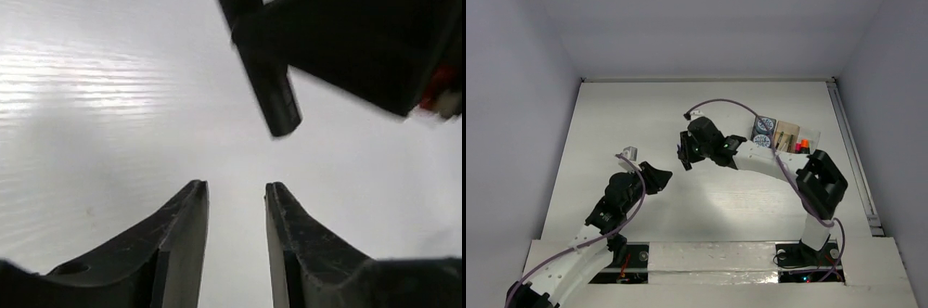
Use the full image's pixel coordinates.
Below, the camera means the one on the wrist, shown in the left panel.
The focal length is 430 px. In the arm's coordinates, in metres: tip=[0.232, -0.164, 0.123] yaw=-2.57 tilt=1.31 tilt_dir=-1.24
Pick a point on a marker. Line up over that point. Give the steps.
Marker: pixel (265, 82)
Spot straight below the gripper: (95, 223)
Gap right in the picture ≈ 0.025 m
Gap up in the picture ≈ 0.053 m
Picture right, in the arm's axes = (cos(yaw), sin(yaw)) = (cos(-2.57), sin(-2.57)) = (-0.841, -0.541)
Picture up, in the arm's axes = (-sin(yaw), cos(yaw)) = (0.541, -0.841)
Move = gap right × picture right + gap up × picture up = 0.025 × (-0.841, -0.541) + 0.053 × (0.541, -0.841) = (0.008, -0.058) m
Target = tip + move = (0.232, -0.164) + (0.008, -0.058) = (0.240, -0.222) m
Length of the move = √(0.008² + (-0.058)²) = 0.059 m
Lined up before the move (within 0.02 m)? 0.059 ≥ 0.02, so no
